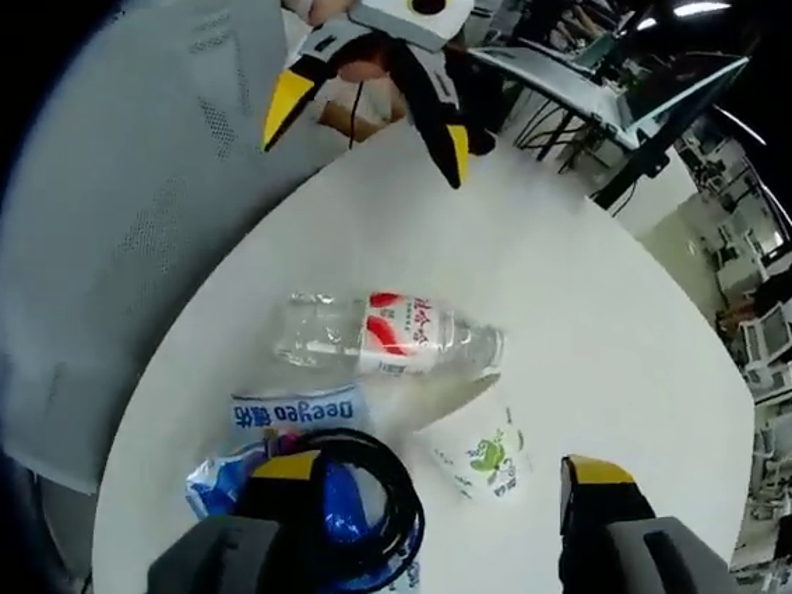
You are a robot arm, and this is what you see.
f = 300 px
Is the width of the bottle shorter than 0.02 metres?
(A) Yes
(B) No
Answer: (B) No
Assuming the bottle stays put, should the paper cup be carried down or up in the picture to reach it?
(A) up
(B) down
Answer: (A) up
